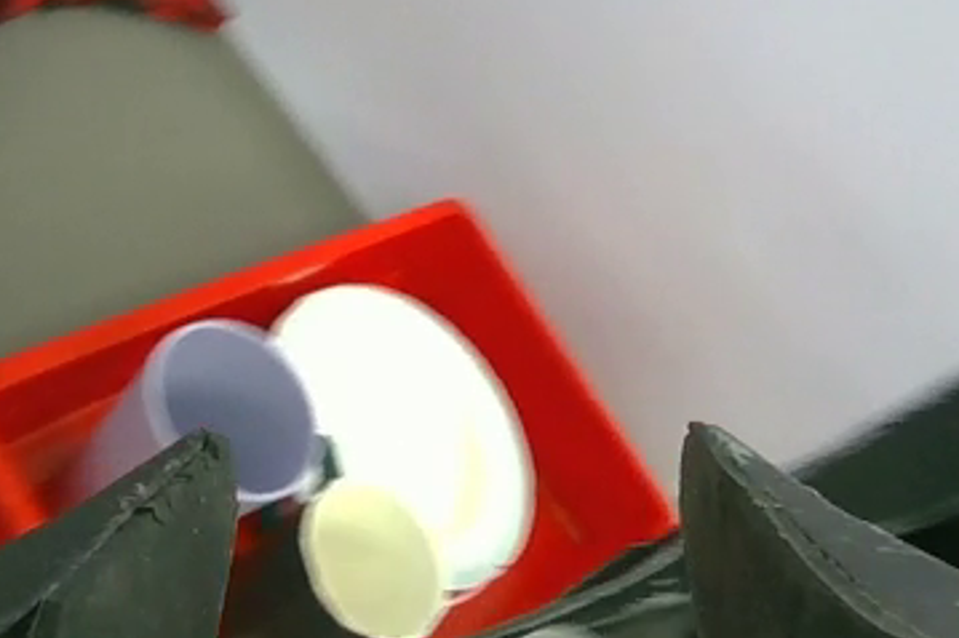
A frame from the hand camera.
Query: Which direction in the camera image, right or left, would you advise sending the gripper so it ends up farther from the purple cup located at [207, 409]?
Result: right
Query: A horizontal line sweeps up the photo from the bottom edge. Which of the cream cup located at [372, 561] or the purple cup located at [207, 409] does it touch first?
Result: the cream cup
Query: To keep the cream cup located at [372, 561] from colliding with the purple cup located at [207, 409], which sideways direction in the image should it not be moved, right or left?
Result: left
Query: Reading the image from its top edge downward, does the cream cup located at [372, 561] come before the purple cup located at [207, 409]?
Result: no
